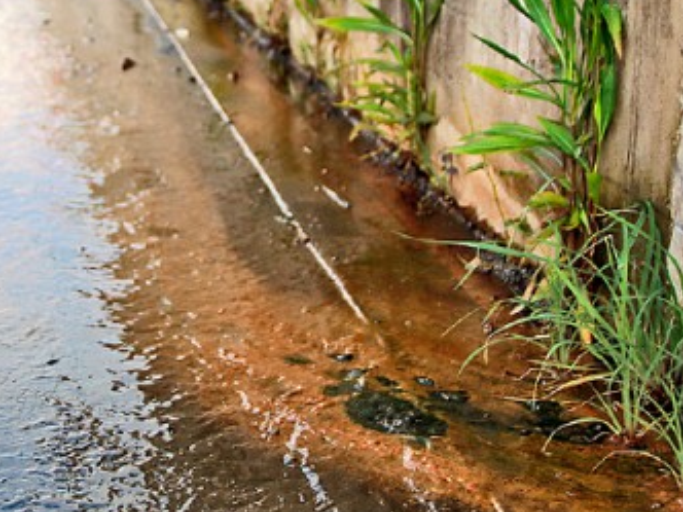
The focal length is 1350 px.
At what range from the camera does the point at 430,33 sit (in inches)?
135

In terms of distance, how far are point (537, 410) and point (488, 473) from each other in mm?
259

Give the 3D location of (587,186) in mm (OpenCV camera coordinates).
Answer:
(435, -127, 2476)

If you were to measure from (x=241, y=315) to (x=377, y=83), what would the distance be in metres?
1.32

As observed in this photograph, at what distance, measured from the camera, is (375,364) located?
2.47 meters

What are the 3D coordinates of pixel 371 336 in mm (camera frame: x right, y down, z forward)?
(54, 151, 2596)

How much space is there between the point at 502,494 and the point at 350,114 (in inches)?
91.7

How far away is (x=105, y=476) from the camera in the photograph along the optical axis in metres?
2.06

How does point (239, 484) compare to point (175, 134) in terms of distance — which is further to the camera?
point (175, 134)

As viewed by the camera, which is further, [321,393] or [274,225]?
[274,225]

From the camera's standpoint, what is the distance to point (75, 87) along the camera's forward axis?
4713 millimetres

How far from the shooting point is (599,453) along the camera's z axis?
85.0 inches

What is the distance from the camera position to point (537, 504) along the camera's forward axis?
1996 mm

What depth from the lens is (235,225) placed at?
3.25 metres

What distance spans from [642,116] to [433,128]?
1191 mm

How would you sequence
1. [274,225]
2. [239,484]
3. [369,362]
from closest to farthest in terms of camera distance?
[239,484] < [369,362] < [274,225]

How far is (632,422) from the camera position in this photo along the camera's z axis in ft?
7.19

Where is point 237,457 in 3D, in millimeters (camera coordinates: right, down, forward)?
(-163, 314, 2131)

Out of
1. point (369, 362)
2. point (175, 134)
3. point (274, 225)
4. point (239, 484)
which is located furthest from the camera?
point (175, 134)

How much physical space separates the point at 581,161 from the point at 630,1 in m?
0.29

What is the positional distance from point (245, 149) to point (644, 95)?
5.84 ft

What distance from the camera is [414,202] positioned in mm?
3409
